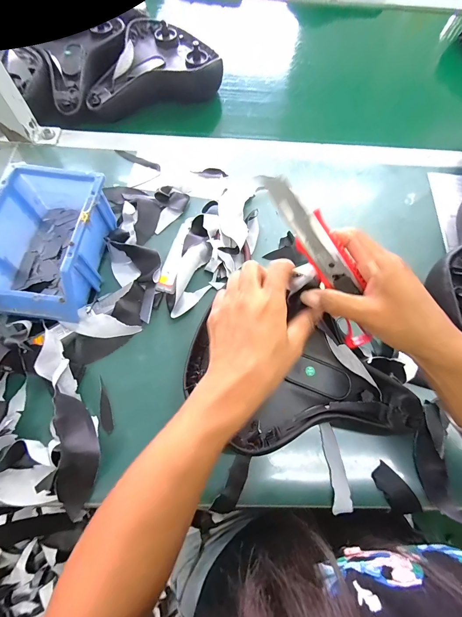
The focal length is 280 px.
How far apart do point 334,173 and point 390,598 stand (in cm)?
50.1

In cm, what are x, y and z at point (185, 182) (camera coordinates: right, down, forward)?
(-7.2, -19.9, 44.9)

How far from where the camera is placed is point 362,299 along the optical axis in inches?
8.83

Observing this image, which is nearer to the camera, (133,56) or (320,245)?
(320,245)

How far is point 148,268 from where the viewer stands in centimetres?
38.4

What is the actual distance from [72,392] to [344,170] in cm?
51.4

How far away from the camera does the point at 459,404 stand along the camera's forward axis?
23.5cm

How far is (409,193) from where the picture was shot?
46.6 cm

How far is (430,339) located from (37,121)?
2.123ft

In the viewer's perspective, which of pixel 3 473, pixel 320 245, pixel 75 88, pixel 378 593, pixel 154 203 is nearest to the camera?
pixel 378 593

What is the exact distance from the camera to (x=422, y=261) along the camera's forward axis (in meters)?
0.42

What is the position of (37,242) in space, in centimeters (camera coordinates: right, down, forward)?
(-26.9, -9.2, 39.3)

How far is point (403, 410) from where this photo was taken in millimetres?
300

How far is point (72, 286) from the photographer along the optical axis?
12.44 inches

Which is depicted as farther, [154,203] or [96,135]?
[96,135]

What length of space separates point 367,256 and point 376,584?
0.689 ft

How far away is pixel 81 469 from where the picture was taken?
0.928ft

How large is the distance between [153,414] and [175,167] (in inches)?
15.01

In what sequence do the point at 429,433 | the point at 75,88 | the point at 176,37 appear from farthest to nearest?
the point at 176,37
the point at 75,88
the point at 429,433

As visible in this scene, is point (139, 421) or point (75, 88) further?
point (75, 88)

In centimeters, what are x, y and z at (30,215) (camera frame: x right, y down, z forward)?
(-27.2, -12.6, 38.6)

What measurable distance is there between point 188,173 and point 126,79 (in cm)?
21.5

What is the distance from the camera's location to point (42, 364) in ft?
1.03
